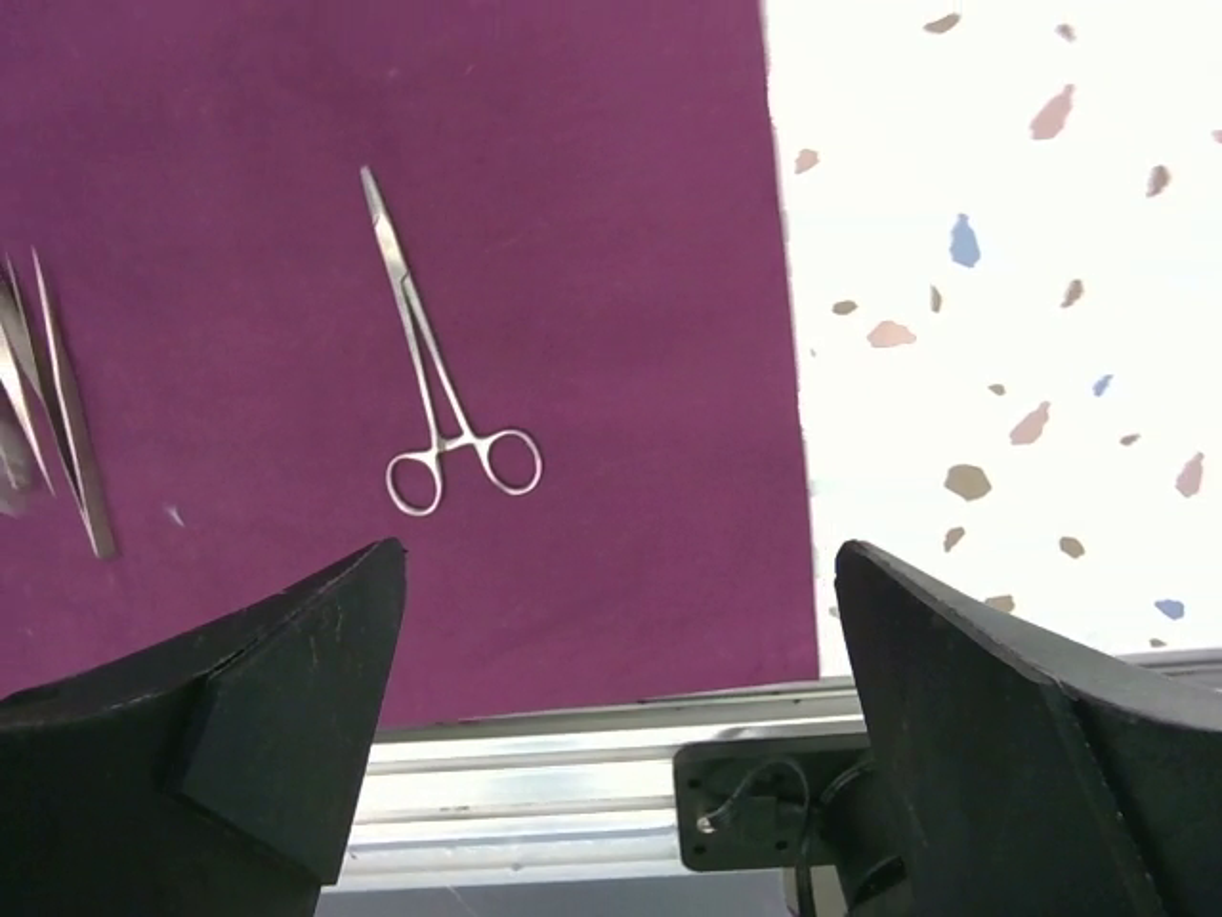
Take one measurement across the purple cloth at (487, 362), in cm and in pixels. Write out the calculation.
Actual size ≈ 29.9 cm
Endpoints: (75, 362), (793, 362)
Size in pixels = 793 - 75 = 718 px
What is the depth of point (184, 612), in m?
0.35
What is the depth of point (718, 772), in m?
0.36
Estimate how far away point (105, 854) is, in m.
0.07
